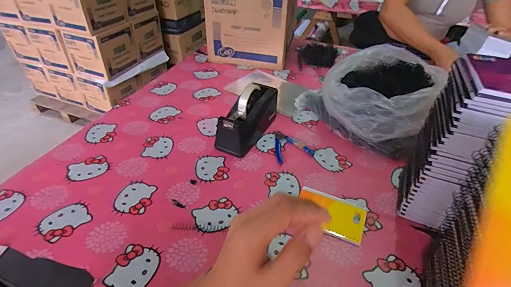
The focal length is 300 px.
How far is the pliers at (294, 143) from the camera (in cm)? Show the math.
Edges: (274, 150), (314, 150)
Actual span across the view: about 9.6 cm
Span in the image = 314 - 274 = 40 px
Distance from the camera = focal length * actual span / span in the image = 300 * 9.6 / 40 = 72.0 cm
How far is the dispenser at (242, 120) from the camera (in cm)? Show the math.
Edges: (275, 88), (219, 150)
Actual span across the view: about 20.3 cm
Span in the image = sqrt((275 - 219)^2 + (150 - 88)^2) = 84 px
Distance from the camera = focal length * actual span / span in the image = 300 * 20.3 / 84 = 72.5 cm
